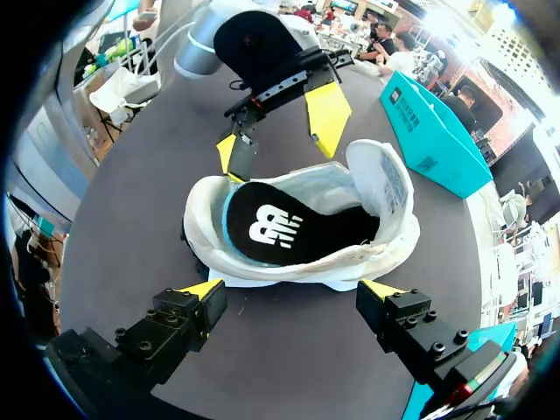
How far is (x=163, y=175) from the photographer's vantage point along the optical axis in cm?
22.2

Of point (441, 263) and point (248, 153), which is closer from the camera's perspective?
point (248, 153)

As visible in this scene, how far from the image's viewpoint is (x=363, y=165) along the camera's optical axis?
12.2cm

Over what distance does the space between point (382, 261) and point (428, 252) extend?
184 millimetres

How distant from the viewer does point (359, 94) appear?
18.72 inches

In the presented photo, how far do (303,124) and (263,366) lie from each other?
1.293ft

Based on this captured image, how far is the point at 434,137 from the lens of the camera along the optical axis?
0.904 ft

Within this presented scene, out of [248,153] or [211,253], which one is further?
[248,153]

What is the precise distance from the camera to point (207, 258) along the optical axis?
0.371ft

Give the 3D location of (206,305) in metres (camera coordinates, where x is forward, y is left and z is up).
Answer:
(0.076, 0.042, -0.045)

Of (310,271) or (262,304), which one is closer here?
(310,271)

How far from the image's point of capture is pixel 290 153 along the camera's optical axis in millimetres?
288

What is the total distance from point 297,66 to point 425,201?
37.2cm

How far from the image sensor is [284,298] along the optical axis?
0.646 ft

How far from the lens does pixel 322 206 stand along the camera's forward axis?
0.17 m

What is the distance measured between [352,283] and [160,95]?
559 millimetres

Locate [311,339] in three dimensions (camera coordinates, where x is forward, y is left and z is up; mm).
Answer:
(181, -23, -148)

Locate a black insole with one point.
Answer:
[280, 232]
